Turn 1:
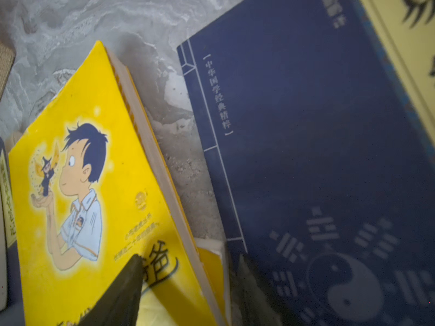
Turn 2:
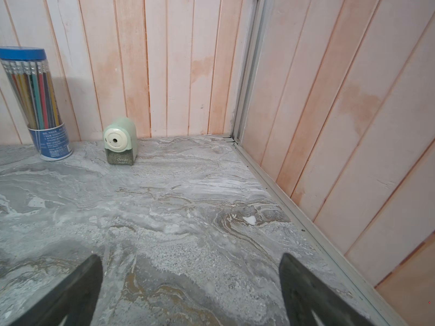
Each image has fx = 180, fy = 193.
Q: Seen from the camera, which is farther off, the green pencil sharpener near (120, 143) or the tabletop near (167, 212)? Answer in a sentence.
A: That's the green pencil sharpener.
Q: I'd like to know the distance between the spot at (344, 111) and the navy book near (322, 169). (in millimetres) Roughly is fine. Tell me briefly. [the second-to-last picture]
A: Straight line: 26 millimeters.
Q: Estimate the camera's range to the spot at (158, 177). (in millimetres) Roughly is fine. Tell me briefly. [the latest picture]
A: 373 millimeters from the camera.
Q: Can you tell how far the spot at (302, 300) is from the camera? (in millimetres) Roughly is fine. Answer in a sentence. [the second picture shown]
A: I'd say 85 millimeters.
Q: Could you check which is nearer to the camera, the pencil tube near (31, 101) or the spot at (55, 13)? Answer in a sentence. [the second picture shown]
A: That would be the pencil tube near (31, 101).
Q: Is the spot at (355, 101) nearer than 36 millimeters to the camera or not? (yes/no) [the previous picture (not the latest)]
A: No
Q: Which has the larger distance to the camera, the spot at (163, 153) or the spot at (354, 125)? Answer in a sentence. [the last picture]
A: The spot at (163, 153) is more distant.
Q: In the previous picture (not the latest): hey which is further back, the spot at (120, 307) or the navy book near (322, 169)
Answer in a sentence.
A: The navy book near (322, 169) lies farther out.
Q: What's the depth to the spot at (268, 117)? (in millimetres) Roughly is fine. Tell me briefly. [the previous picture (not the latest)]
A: 99 millimeters from the camera.
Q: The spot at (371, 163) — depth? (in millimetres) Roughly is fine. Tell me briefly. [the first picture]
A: 86 millimeters or so.
